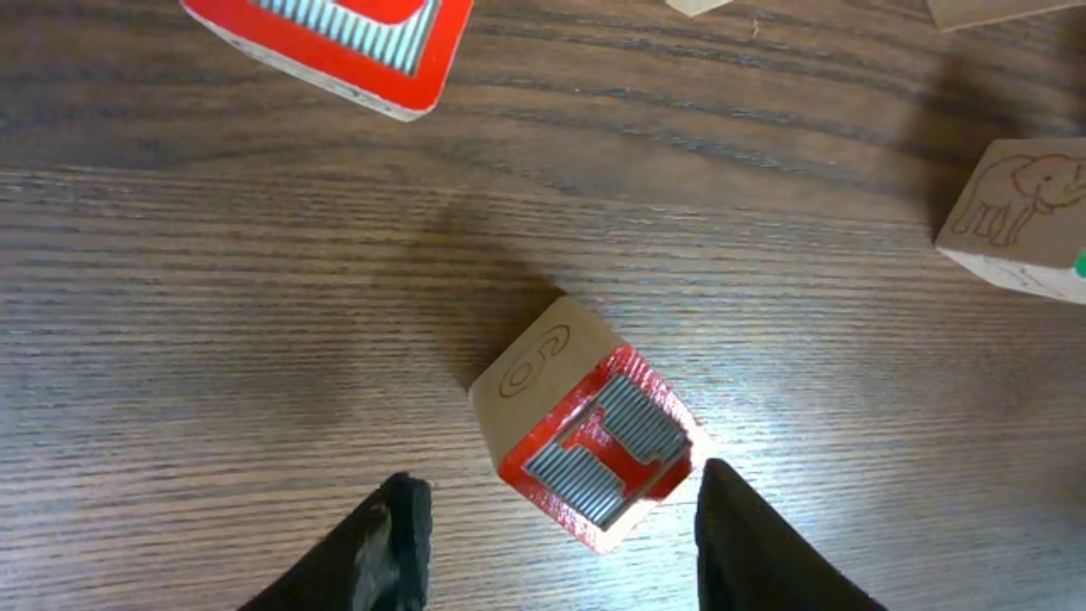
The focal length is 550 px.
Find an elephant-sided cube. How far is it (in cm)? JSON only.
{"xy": [1018, 214], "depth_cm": 12.6}
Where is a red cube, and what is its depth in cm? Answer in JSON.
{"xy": [331, 41], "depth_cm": 6.6}
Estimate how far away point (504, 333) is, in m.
0.115
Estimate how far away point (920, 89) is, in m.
0.128
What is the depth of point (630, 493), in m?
0.095
